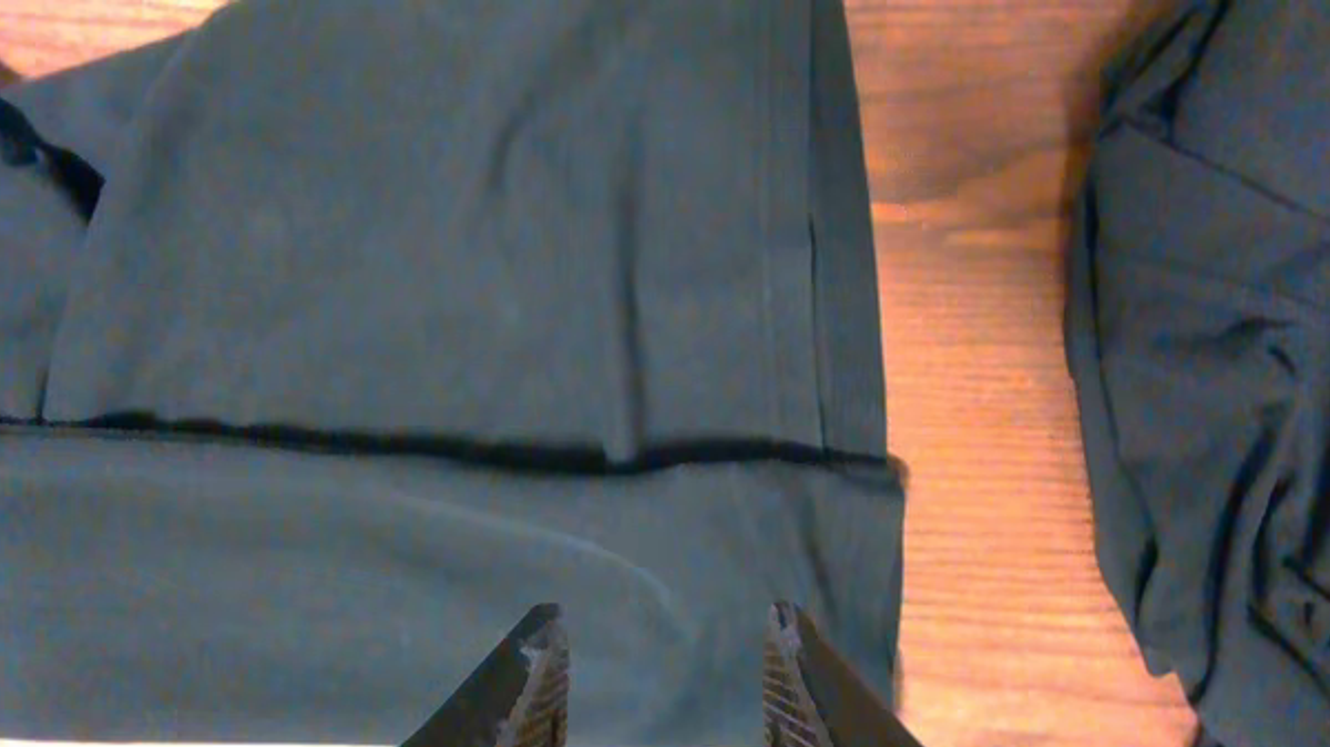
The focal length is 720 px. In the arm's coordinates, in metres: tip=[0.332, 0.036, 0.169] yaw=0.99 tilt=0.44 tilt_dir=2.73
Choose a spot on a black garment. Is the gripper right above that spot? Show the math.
Black garment: pixel (1229, 258)
Where the gripper would land: (708, 489)
Offset right in the picture ≈ 0.164 m
Offset up in the picture ≈ 0.079 m
Picture right, in the arm's axes = (cos(yaw), sin(yaw)) = (cos(0.99), sin(0.99)) = (0.549, 0.836)
Picture up, in the arm's axes = (-sin(yaw), cos(yaw)) = (-0.836, 0.549)
Move = offset right × picture right + offset up × picture up = 0.164 × (0.549, 0.836) + 0.079 × (-0.836, 0.549) = (0.024, 0.180) m
Target = tip + move = (0.332, 0.036) + (0.024, 0.180) = (0.356, 0.216) m
Length of the move = √(0.024² + 0.180²) = 0.182 m
Lined up (within 0.02 m)? 0.182 ≥ 0.02, so no
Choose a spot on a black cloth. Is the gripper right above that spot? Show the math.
Black cloth: pixel (424, 373)
Where the gripper would land: (708, 489)
Offset right in the picture ≈ -0.111 m
Offset up in the picture ≈ 0.044 m
Picture right, in the arm's axes = (cos(yaw), sin(yaw)) = (cos(0.99), sin(0.99)) = (0.549, 0.836)
Picture up, in the arm's axes = (-sin(yaw), cos(yaw)) = (-0.836, 0.549)
Move = offset right × picture right + offset up × picture up = -0.111 × (0.549, 0.836) + 0.044 × (-0.836, 0.549) = (-0.098, -0.069) m
Target = tip + move = (0.332, 0.036) + (-0.098, -0.069) = (0.234, -0.033) m
Length of the move = √((-0.098)² + (-0.069)²) = 0.120 m
Lined up (within 0.02 m)? 0.120 ≥ 0.02, so no
